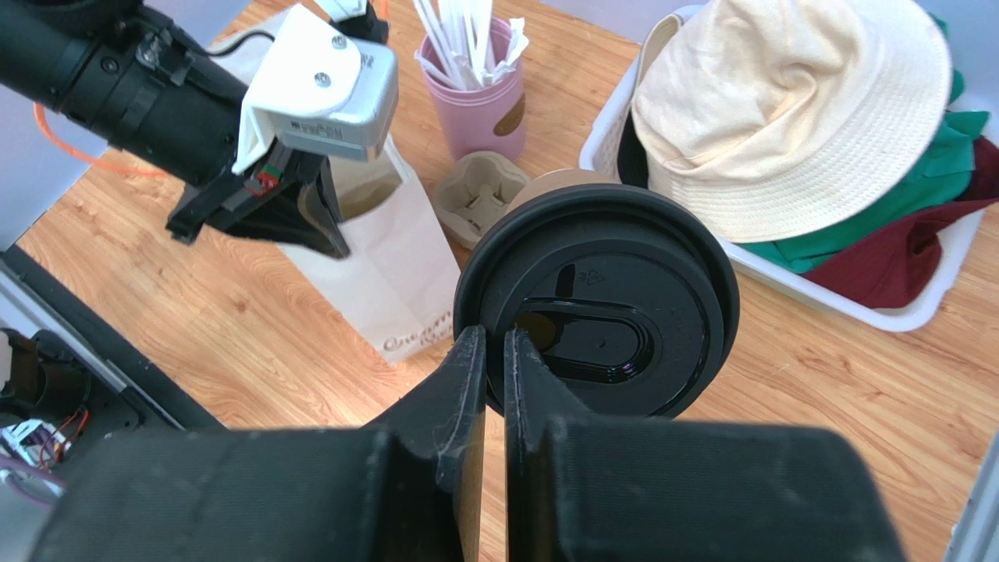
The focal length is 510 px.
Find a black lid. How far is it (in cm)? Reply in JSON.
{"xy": [599, 299], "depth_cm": 14.9}
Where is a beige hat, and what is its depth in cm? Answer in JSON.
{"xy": [797, 105], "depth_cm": 41.4}
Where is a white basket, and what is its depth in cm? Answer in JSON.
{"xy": [819, 293], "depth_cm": 45.1}
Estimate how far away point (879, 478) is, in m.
0.49
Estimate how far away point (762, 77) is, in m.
0.42
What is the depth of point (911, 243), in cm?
45.0
